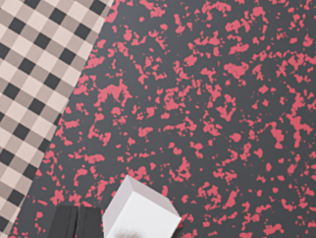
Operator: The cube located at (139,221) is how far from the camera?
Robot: About 21.4 centimeters
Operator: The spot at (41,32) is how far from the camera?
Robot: About 21.8 centimeters
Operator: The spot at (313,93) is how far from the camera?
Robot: About 27.2 centimeters
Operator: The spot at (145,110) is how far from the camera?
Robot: About 24.3 centimeters
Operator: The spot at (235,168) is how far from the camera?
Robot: About 26.5 centimeters
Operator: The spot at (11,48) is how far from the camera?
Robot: About 21.5 centimeters
